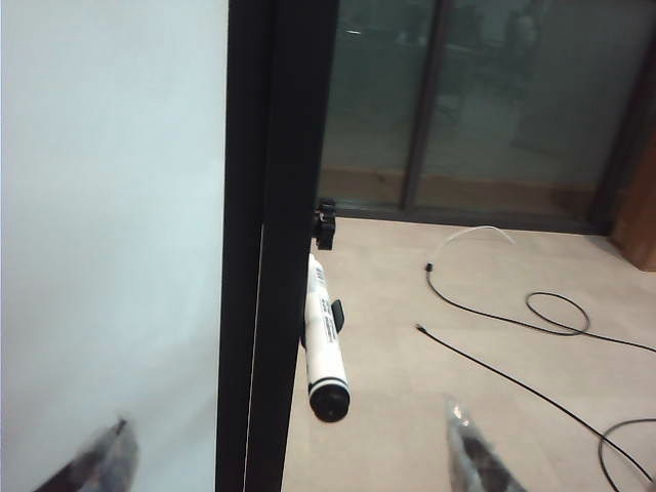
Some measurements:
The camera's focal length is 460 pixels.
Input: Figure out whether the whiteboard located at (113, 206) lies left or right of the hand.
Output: Left, judging by the image.
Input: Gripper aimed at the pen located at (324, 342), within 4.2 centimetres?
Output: No
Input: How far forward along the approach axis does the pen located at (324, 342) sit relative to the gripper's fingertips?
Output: That'd be 0.086 metres.
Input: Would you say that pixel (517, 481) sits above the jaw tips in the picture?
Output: No.
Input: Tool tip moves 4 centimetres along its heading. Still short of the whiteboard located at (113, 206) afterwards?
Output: Yes
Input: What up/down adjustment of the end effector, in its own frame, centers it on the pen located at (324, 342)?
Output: The gripper should go 0.058 metres down.
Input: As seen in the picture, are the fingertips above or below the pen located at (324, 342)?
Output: In the picture, the fingertips are below the pen located at (324, 342).
